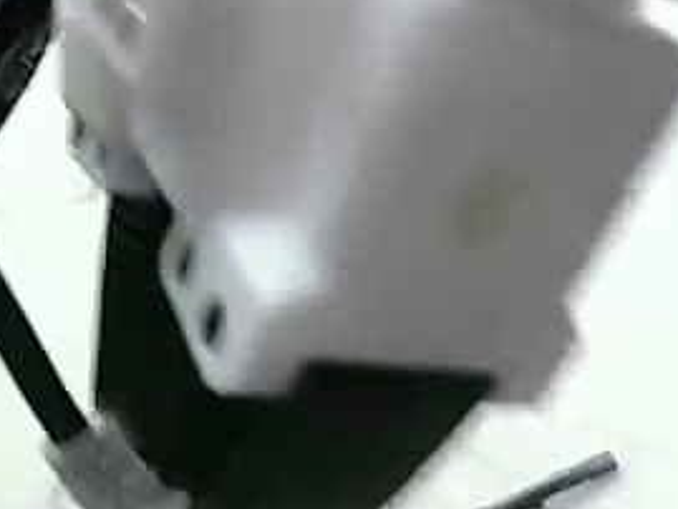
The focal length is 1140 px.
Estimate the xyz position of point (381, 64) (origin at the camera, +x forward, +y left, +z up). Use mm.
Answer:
(101, -4, 17)

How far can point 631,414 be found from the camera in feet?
0.99

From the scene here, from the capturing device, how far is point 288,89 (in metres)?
0.11

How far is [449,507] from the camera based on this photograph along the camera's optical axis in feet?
1.02

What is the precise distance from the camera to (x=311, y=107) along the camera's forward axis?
11.1cm

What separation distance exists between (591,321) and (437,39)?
0.24 m

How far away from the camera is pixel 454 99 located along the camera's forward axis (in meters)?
0.10

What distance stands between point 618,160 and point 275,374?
4.0cm

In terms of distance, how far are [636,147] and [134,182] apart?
0.213 feet

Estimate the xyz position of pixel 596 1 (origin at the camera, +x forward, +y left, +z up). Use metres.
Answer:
(0.102, -0.022, 0.022)

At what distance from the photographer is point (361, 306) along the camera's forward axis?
0.12 metres

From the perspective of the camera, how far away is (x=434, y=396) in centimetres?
12.8

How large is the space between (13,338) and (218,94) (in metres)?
0.04

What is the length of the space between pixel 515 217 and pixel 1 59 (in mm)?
2009

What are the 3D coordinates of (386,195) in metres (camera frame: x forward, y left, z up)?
(0.108, -0.004, 0.005)

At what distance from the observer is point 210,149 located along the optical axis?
12.4cm

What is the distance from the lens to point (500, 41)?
0.10 m
